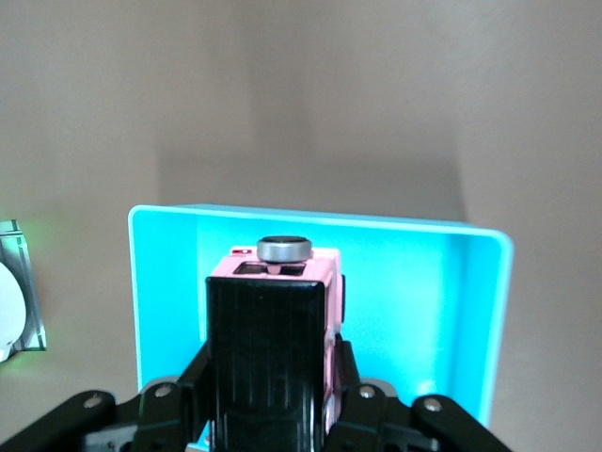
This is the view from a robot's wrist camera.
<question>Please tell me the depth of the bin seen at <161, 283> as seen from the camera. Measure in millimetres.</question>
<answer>Around 365 millimetres.</answer>
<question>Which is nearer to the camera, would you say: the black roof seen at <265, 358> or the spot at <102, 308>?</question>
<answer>The black roof seen at <265, 358> is in front.</answer>
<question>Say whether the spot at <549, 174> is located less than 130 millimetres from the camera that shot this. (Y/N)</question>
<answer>N.</answer>
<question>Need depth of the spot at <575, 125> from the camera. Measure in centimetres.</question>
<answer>Approximately 30.3 centimetres.</answer>
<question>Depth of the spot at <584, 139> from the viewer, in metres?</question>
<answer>It's roughly 0.303 metres from the lens.</answer>
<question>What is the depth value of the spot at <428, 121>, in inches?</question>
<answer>13.1 inches or so.</answer>
